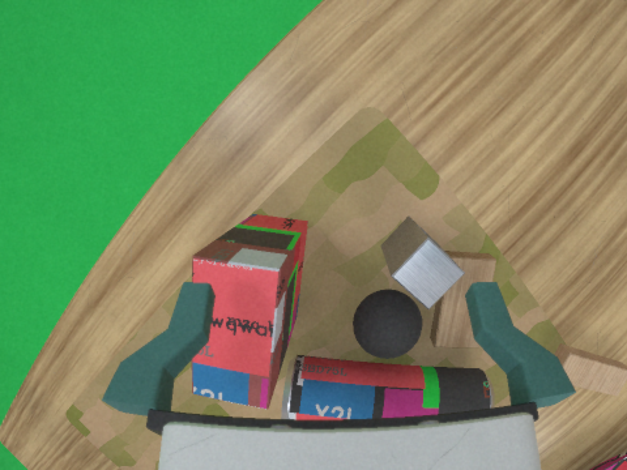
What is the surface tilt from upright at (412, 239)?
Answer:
0°
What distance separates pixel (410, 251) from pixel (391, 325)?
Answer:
2.0 inches
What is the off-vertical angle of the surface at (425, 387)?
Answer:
28°
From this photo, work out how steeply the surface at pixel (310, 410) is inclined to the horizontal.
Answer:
16°
